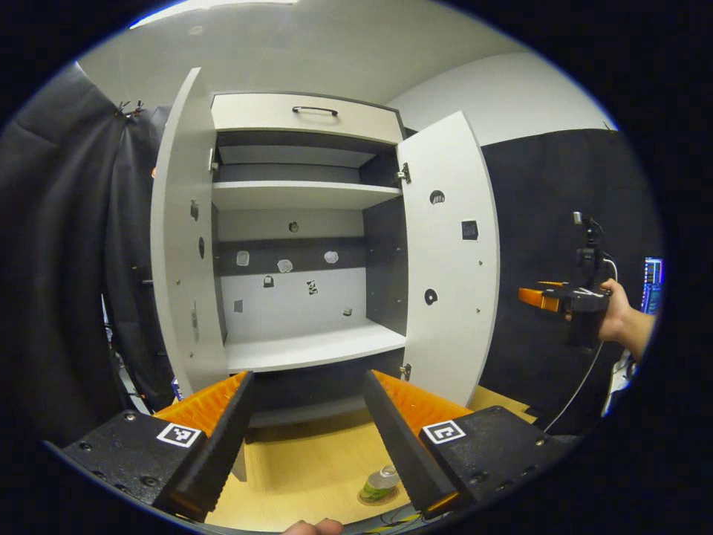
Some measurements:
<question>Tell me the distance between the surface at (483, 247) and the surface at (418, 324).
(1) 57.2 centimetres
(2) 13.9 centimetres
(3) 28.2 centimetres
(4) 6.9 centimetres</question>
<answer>(3) 28.2 centimetres</answer>
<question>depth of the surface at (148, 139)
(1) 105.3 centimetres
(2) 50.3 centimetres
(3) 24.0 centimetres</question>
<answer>(2) 50.3 centimetres</answer>
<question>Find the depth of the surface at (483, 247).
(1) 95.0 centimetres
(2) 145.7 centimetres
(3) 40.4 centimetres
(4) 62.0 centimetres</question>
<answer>(3) 40.4 centimetres</answer>
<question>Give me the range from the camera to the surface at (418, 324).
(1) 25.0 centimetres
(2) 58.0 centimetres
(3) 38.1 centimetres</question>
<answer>(2) 58.0 centimetres</answer>
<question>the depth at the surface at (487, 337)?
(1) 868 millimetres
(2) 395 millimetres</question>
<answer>(2) 395 millimetres</answer>
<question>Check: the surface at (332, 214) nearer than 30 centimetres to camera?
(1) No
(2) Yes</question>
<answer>(1) No</answer>
